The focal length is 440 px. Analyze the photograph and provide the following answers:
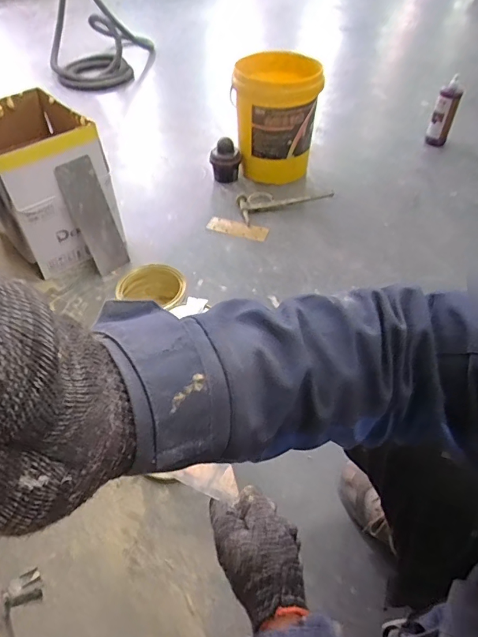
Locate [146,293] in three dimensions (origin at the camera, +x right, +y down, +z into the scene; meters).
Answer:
(-0.242, -0.064, 1.138)

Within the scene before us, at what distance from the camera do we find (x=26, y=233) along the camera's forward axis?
44.18 inches

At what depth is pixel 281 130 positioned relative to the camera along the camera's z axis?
1478 mm

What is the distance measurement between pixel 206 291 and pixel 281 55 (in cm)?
90.1

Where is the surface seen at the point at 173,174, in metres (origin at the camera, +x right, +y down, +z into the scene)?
(-0.234, -0.515, 1.559)

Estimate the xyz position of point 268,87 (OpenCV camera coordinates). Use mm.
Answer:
(91, -722, 1363)

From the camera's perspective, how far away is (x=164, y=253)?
4.254ft

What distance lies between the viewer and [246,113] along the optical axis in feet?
4.92

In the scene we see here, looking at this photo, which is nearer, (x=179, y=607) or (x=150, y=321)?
(x=150, y=321)

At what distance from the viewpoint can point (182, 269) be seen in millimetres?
1270

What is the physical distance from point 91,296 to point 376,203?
0.96m

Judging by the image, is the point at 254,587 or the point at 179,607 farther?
the point at 179,607

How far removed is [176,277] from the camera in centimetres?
109.7

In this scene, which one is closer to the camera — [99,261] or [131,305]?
[131,305]

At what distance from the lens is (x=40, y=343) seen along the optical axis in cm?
13.3

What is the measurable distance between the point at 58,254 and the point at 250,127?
2.534ft

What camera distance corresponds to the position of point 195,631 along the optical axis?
0.69 m

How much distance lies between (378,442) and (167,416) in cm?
18.2

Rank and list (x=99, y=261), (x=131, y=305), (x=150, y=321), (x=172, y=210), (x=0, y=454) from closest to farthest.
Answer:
(x=0, y=454), (x=150, y=321), (x=131, y=305), (x=99, y=261), (x=172, y=210)

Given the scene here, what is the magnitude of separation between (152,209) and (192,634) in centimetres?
114.3

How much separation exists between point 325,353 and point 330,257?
42.77 inches

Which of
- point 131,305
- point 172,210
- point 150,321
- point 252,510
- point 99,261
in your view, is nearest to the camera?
point 150,321

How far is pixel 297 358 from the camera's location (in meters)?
0.24
